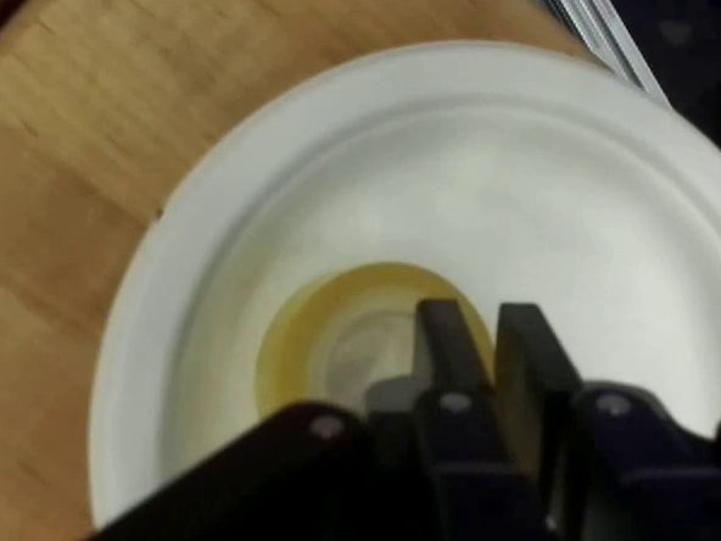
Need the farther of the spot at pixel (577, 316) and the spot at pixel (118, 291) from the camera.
the spot at pixel (577, 316)
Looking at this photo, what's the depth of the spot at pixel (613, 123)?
around 18.2 cm
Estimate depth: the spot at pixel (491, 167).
around 18.4 cm
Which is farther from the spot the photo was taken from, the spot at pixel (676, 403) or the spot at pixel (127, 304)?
the spot at pixel (676, 403)
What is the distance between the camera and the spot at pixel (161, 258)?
around 16.0 cm
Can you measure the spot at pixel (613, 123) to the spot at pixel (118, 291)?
around 10.2 cm
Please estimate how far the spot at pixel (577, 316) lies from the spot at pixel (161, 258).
around 8.8 cm
